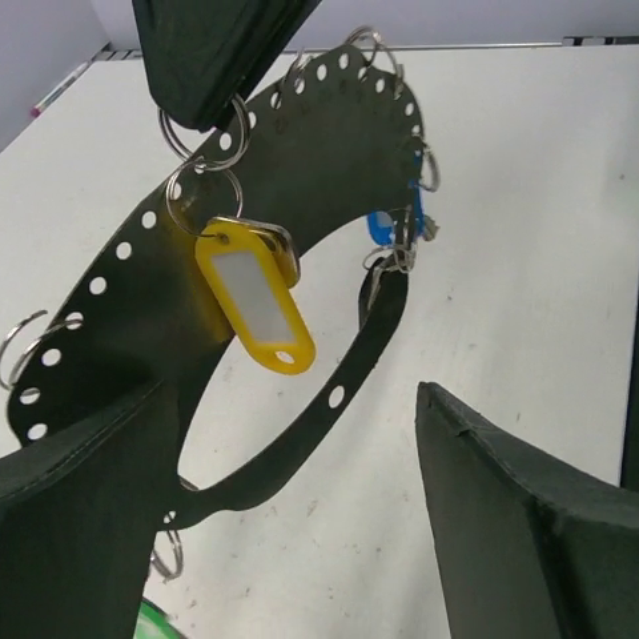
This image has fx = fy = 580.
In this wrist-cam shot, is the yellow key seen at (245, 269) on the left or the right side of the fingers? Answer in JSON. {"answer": "left"}
